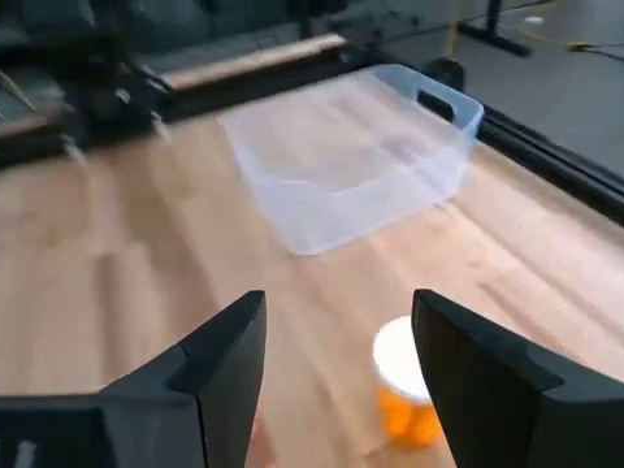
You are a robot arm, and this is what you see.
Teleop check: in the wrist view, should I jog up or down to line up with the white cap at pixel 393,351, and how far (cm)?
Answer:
6.7 cm down
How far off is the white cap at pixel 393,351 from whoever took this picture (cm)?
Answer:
20.0 cm
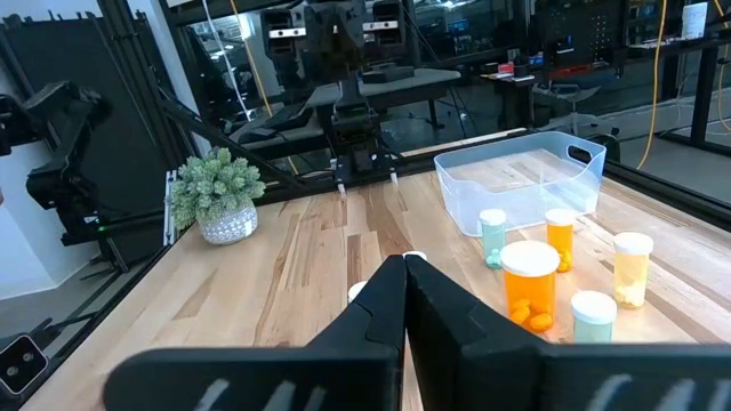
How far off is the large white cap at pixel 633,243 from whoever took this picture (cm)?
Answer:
29.2 cm
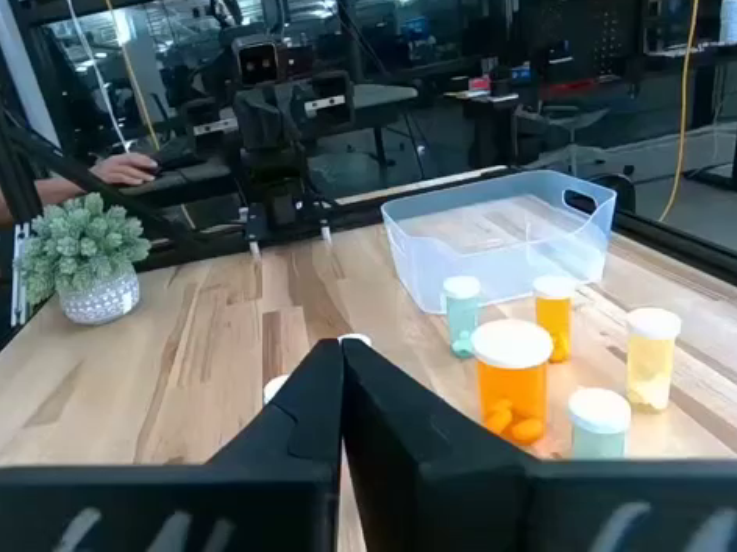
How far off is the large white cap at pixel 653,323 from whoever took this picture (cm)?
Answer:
29.4 cm
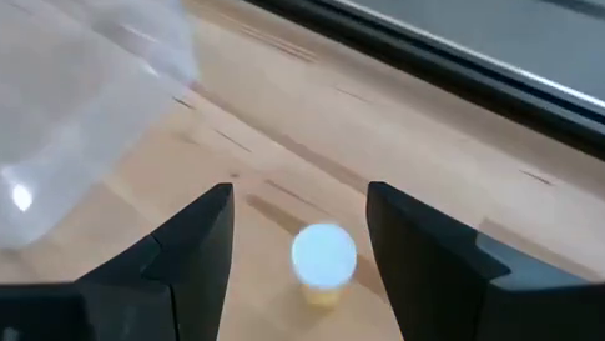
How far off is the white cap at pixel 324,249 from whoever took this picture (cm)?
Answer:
16.3 cm
